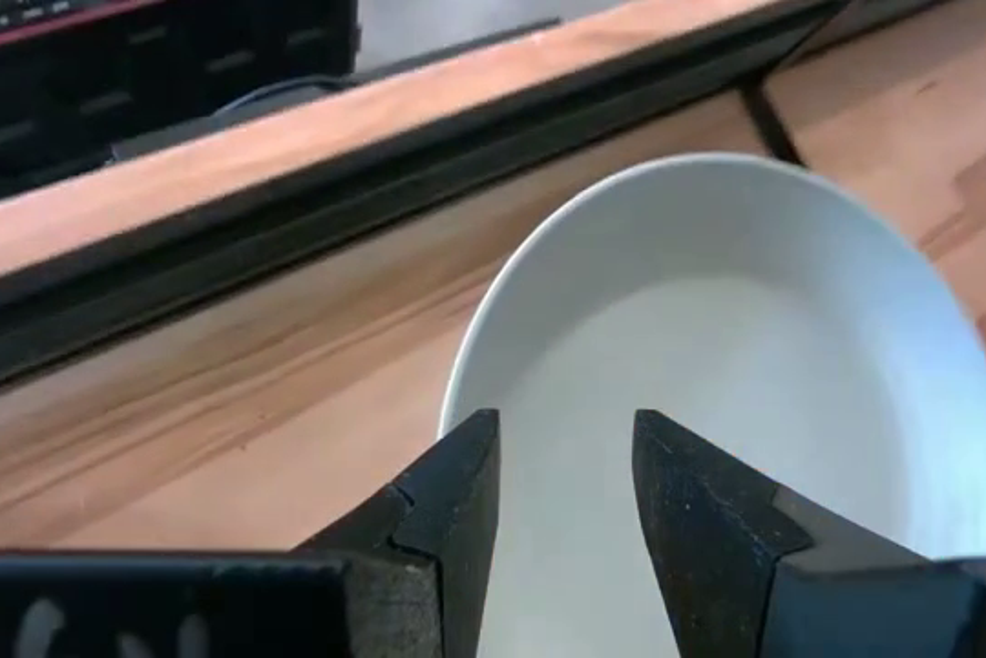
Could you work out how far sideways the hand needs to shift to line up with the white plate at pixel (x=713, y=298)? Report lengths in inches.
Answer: right 2.2
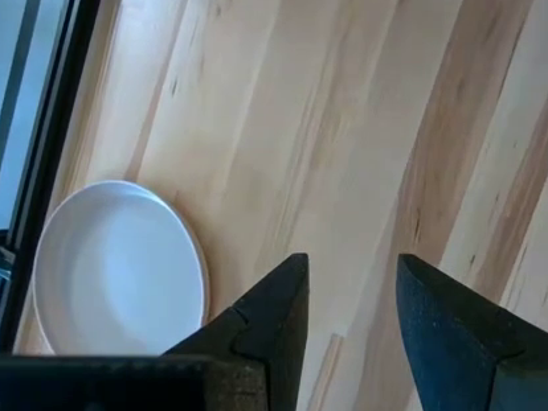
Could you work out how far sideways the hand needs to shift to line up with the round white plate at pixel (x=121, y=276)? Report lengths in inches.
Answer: left 7.5
